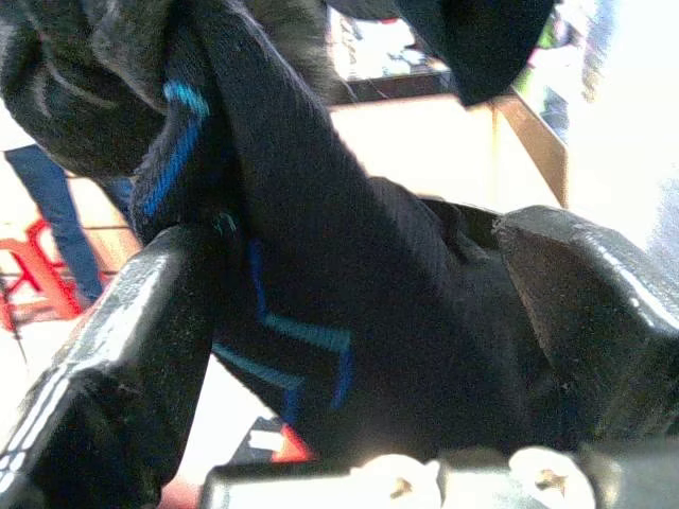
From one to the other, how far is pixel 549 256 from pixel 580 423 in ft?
0.096

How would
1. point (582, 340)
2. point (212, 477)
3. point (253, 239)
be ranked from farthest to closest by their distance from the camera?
point (253, 239)
point (582, 340)
point (212, 477)

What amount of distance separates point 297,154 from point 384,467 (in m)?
0.055

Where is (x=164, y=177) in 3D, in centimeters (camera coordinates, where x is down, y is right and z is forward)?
(-1.4, -3.3, 8.1)

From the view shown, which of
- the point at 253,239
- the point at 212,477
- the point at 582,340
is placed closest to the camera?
the point at 212,477

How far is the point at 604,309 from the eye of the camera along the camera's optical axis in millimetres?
66

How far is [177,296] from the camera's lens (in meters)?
0.068

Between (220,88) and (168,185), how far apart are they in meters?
0.021

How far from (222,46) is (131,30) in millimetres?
25

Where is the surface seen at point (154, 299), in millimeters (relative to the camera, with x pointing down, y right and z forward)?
(7, -27, 63)

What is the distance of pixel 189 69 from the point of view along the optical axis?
0.077m

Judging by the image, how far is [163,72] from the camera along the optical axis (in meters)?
0.079

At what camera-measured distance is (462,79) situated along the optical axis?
28.4 centimetres

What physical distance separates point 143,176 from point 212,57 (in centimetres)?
2.6

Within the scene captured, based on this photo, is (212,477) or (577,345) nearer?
(212,477)

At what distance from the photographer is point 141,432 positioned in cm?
6.1

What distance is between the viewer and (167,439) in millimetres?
64

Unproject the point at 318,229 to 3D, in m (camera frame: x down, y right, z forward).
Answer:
(-0.004, -0.004, 0.087)

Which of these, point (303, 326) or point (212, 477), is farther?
point (303, 326)

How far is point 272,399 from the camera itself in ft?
0.352

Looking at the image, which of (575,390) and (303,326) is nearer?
(575,390)

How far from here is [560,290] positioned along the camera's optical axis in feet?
0.254

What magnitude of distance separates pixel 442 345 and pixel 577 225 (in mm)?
38
